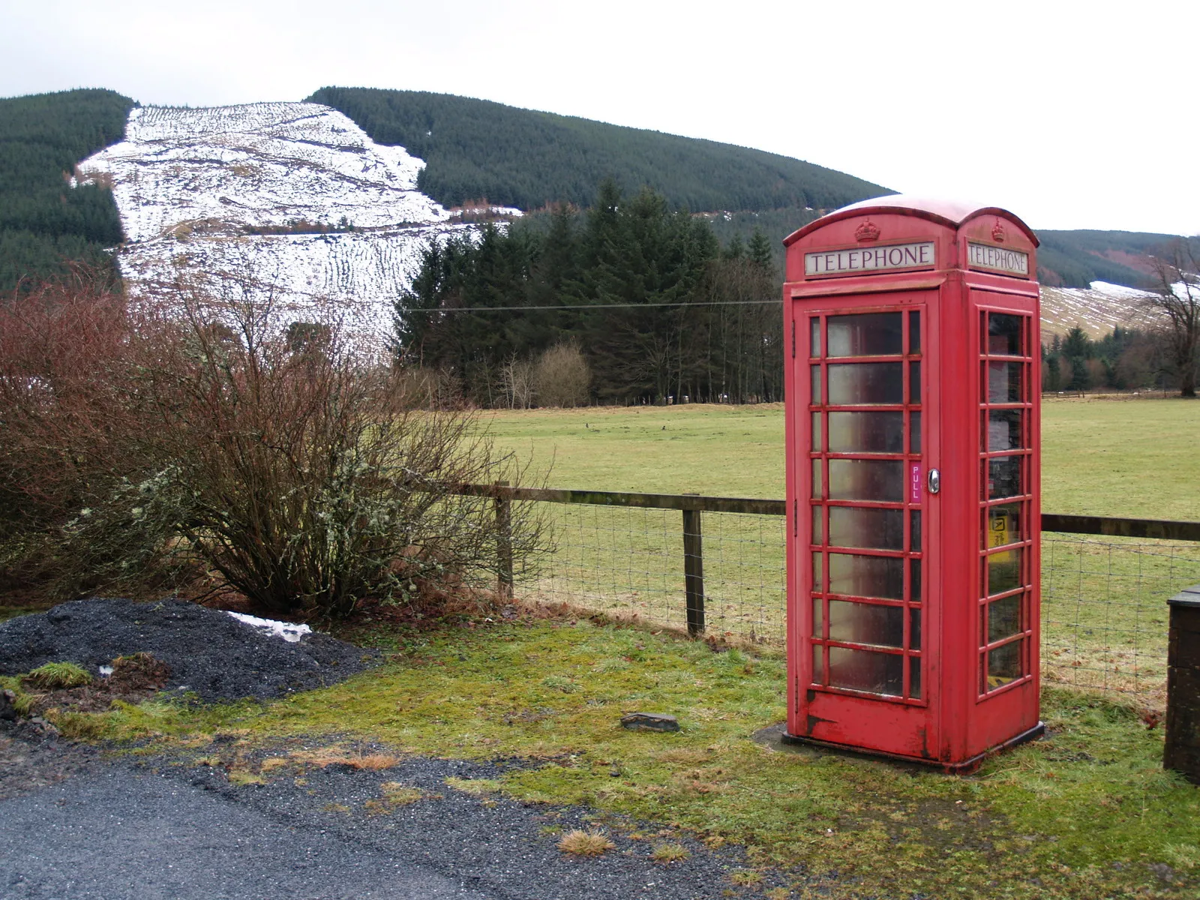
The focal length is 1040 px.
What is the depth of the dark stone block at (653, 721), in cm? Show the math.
Edge pixels: (620, 720), (679, 724)
True span ~ 30.4 cm
Span in pixels = sqrt((679 - 620)**2 + (724 - 720)**2) = 59 px
Depth = focal length * true span / span in pixels = 1040 * 30.4 / 59 = 535.9 cm
